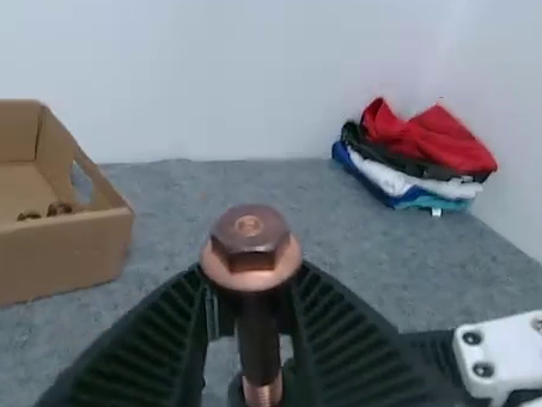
**How far away from the viewer does the spot at (381, 333) sit?
A. 19.3 centimetres B. 9.9 centimetres C. 37.6 centimetres**
B. 9.9 centimetres

**I'd like the distance from the camera to the spot at (0, 125).
A. 155.9 centimetres B. 26.9 centimetres C. 48.3 centimetres D. 86.8 centimetres**
C. 48.3 centimetres

**How far does the camera sit from the spot at (509, 150)?
A. 71.1 centimetres B. 41.6 centimetres**
A. 71.1 centimetres

**What's the z-distance of the spot at (401, 87) from the camera?
A. 44.2 centimetres B. 78.7 centimetres**
B. 78.7 centimetres

